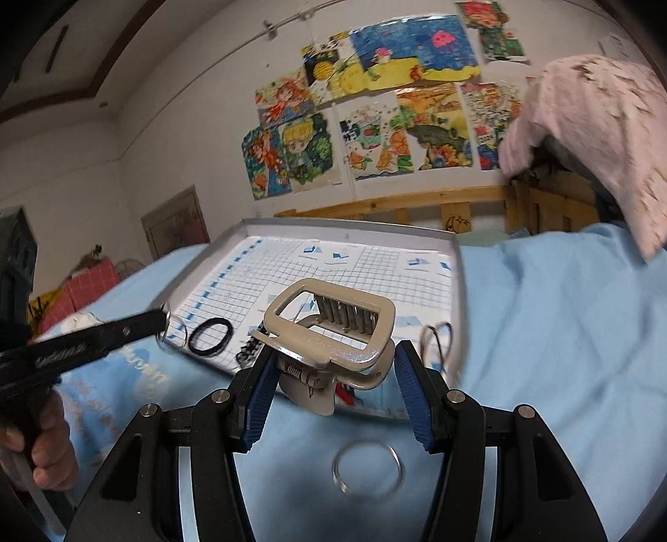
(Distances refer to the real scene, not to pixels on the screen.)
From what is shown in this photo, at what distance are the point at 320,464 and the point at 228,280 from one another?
0.268 metres

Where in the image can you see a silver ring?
(367, 467)

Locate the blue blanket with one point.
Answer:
[562, 332]

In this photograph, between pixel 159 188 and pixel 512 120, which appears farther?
pixel 159 188

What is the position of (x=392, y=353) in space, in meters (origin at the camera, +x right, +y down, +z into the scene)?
(0.025, 0.031, 0.109)

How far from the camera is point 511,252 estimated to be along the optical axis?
0.923 ft

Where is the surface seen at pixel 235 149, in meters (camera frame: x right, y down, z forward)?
(-0.543, -0.720, 1.193)

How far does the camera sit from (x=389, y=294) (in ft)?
0.904

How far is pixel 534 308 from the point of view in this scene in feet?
0.618

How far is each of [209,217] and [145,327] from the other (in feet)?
5.076

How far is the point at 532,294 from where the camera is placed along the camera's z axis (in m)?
0.201

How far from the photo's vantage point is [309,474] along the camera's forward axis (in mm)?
130

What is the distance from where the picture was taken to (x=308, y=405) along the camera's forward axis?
11.0 centimetres

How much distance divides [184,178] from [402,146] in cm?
139.8

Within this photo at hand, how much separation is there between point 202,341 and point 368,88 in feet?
3.593

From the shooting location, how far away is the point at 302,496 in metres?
0.113

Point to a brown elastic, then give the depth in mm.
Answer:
[438, 337], 219 mm

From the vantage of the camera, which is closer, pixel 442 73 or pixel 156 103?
pixel 442 73

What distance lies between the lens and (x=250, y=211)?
1.326 meters

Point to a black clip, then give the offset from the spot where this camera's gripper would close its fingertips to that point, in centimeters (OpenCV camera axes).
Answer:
(247, 352), offset (-8.6, 3.2, 10.3)

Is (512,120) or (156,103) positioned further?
(156,103)
